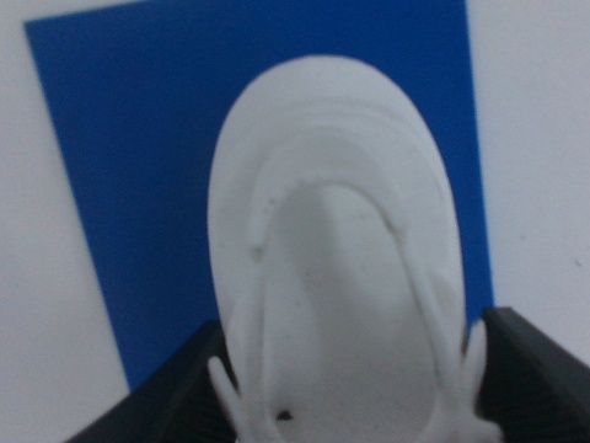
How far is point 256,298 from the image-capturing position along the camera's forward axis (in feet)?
0.404

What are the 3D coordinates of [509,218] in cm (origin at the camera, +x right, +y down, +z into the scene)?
(6.5, -0.1, 16.5)

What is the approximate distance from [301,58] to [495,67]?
5.5 centimetres

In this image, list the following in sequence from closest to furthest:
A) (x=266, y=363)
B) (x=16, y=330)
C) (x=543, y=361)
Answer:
(x=543, y=361) → (x=266, y=363) → (x=16, y=330)

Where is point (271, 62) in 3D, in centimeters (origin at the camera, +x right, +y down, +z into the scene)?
(-0.7, -4.5, 16.0)

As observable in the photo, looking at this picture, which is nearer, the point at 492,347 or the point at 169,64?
the point at 492,347

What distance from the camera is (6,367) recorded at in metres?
0.188

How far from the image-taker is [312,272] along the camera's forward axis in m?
0.121

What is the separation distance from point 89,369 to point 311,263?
10.3cm

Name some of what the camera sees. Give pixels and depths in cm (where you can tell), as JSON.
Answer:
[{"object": "mat", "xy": [138, 161]}, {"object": "shoe", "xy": [339, 247], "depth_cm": 12.1}]

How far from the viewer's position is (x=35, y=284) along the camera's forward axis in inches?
7.06

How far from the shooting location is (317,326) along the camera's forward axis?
119 millimetres

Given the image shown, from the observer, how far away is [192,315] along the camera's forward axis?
181mm

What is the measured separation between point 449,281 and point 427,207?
24mm

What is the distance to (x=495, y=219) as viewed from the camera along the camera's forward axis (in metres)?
0.165

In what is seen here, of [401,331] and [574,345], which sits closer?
[401,331]

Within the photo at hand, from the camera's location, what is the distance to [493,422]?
10.6 cm

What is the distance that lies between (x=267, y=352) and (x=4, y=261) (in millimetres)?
102
